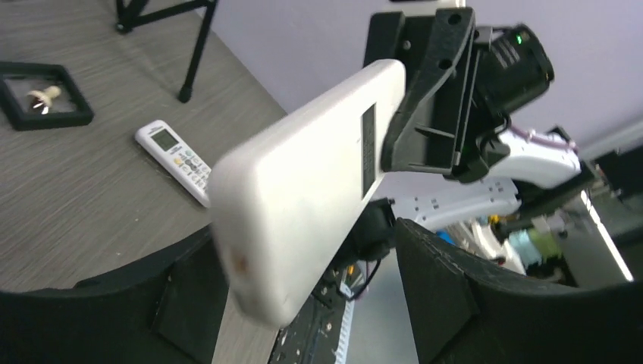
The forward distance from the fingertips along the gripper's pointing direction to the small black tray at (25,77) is 0.22 meters.
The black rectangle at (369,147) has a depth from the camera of 0.14 meters.
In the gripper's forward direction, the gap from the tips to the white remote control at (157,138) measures 0.23 meters.
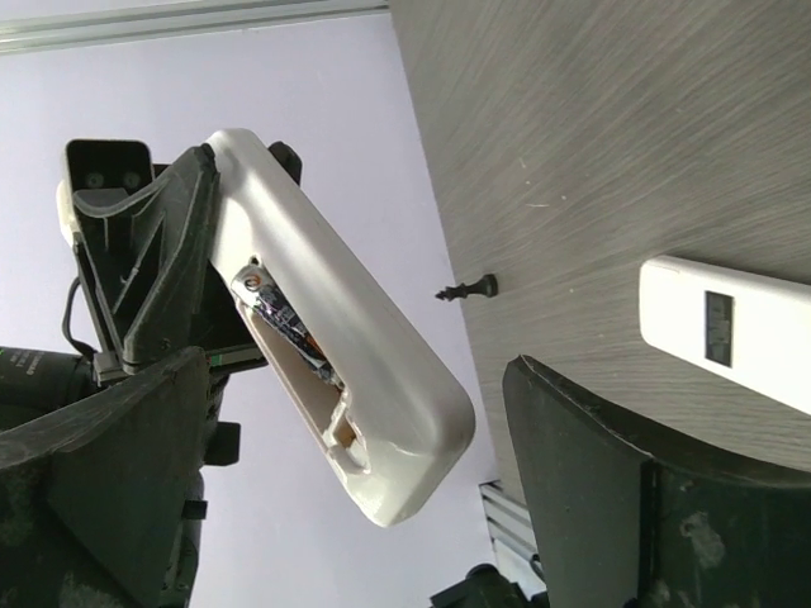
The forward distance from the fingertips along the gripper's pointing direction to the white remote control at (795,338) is 0.05 meters.
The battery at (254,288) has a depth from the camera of 0.16 meters.
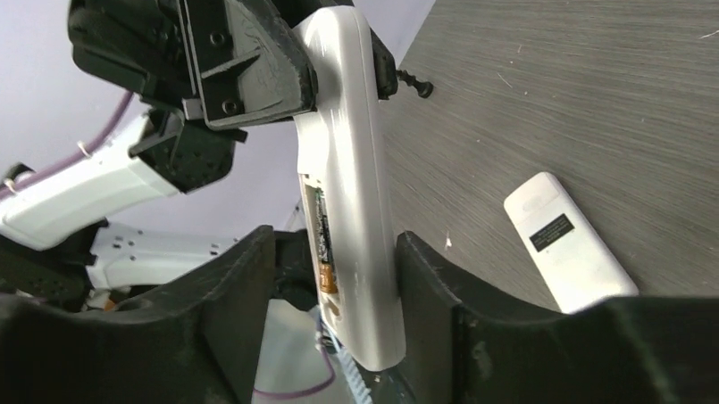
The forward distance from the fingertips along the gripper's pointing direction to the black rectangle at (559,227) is 0.10 meters.
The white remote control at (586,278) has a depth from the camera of 0.30 meters.
